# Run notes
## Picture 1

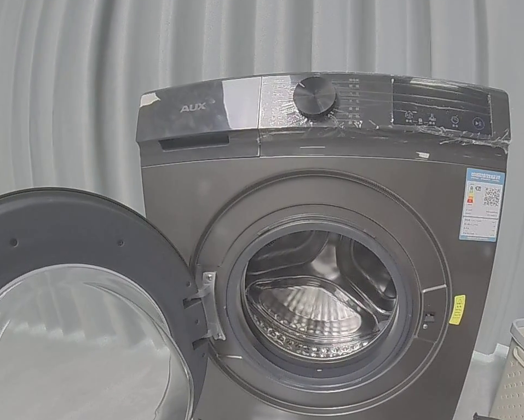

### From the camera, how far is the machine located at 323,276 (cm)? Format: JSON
{"answer_cm": 74.0}

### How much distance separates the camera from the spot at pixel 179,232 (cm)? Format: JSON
{"answer_cm": 49.6}

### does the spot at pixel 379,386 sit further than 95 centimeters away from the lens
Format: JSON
{"answer": false}

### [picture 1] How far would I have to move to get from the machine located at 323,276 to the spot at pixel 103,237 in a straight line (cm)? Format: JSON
{"answer_cm": 55.3}

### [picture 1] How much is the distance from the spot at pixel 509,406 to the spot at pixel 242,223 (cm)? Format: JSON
{"answer_cm": 81.0}

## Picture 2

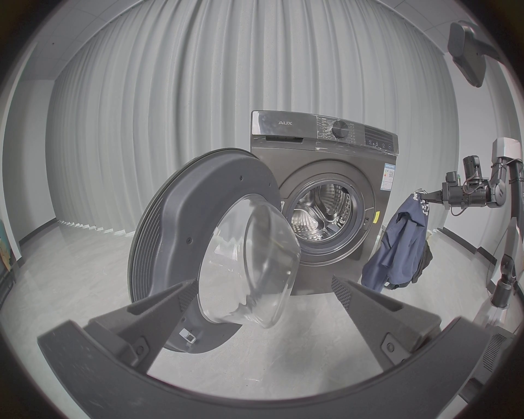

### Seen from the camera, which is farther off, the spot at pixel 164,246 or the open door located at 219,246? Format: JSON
{"answer": "open door located at 219,246"}

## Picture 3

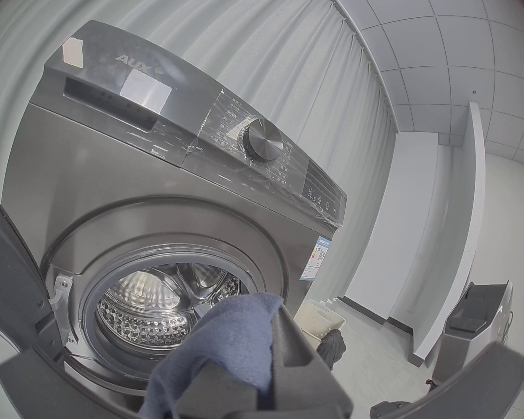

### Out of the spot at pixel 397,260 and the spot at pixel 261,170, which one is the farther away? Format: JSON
{"answer": "spot at pixel 397,260"}

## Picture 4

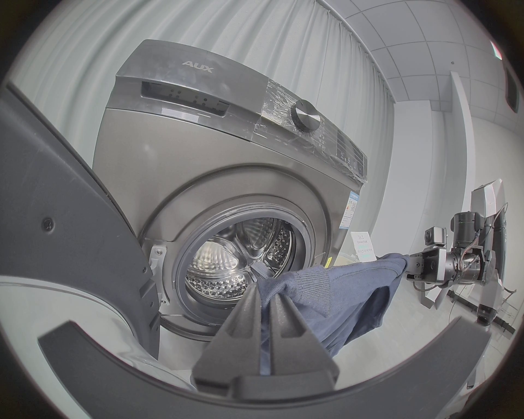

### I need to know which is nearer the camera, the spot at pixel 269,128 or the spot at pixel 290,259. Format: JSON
{"answer": "spot at pixel 269,128"}

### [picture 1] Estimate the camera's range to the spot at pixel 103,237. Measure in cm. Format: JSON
{"answer_cm": 35.0}

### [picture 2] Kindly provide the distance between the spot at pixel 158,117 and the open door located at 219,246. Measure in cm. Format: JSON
{"answer_cm": 116.7}

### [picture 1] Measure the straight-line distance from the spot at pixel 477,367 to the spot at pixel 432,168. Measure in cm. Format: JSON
{"answer_cm": 96.5}

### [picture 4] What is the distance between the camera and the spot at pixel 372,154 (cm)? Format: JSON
{"answer_cm": 135.4}

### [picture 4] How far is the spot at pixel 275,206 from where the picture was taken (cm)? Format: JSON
{"answer_cm": 25.7}

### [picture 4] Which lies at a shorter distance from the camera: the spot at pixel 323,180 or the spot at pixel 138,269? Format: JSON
{"answer": "spot at pixel 138,269"}

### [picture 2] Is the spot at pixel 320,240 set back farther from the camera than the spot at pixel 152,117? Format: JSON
{"answer": false}

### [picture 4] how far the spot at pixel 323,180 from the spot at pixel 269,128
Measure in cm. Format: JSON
{"answer_cm": 16.3}

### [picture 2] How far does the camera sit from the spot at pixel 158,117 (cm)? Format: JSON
{"answer_cm": 79.0}

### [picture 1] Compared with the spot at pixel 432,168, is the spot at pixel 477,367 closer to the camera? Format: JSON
{"answer": false}

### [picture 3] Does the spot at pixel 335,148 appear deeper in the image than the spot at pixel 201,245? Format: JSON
{"answer": true}

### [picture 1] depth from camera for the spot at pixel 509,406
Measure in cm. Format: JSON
{"answer_cm": 43.4}

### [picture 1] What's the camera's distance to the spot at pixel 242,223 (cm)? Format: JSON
{"answer_cm": 47.4}

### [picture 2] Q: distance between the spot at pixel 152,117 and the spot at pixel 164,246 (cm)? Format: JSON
{"answer_cm": 120.4}

